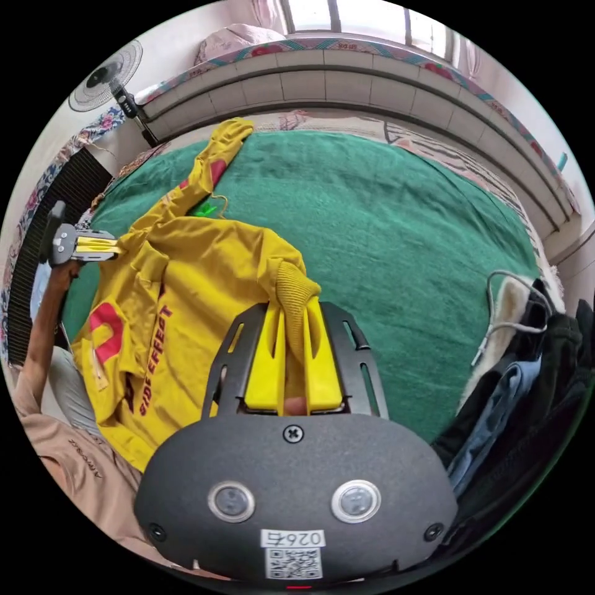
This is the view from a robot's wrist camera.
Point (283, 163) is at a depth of 34.5 cm.
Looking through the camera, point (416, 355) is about 21.4 cm away.
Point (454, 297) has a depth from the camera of 22.9 cm.
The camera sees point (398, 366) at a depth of 21.3 cm.
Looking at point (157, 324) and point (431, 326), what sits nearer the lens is point (431, 326).
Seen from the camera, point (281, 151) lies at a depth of 35.4 cm.
